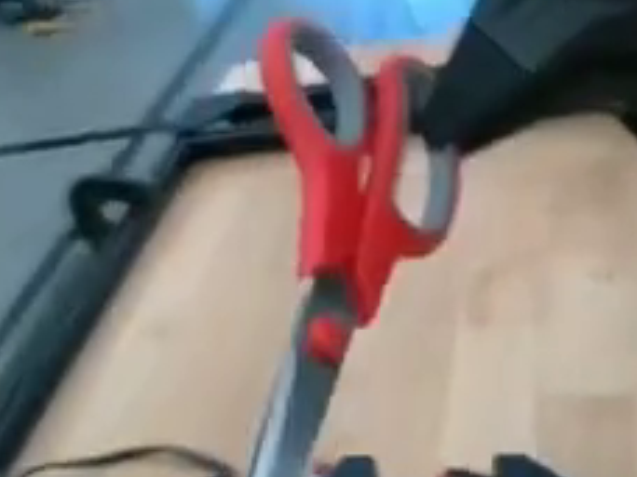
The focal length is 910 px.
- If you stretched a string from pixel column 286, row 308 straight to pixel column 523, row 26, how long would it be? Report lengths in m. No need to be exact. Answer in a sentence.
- It comes to 0.32 meters.
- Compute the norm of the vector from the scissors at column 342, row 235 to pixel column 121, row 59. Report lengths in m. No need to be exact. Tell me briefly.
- 3.24 meters
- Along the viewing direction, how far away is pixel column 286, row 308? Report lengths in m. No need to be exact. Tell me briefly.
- Looks like 0.56 meters.
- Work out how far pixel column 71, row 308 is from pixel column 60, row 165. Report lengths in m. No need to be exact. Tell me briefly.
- About 2.25 meters, straight-line.
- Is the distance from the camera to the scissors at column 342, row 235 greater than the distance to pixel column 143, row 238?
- Nope
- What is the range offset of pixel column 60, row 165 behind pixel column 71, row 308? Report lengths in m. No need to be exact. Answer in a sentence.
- My estimate is 2.16 meters.
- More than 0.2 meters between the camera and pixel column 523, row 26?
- Yep
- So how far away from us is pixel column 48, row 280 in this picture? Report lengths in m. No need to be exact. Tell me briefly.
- Depth: 2.26 meters.
